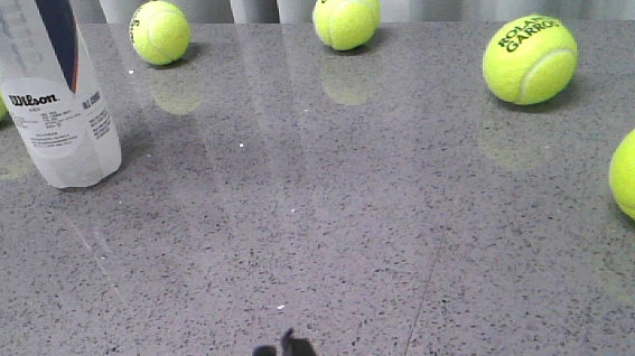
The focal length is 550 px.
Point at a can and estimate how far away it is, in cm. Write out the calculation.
Location: (47, 84)
Edges: (0, 90), (89, 56)
Span in pixels = sqrt((89 - 0)^2 + (90 - 56)^2) = 95 px
True span: about 6.7 cm
Distance from the camera = focal length * true span / span in pixels = 550 * 6.7 / 95 = 38.8 cm
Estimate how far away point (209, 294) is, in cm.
34.1
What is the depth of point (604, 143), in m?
0.38
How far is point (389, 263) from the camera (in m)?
0.33
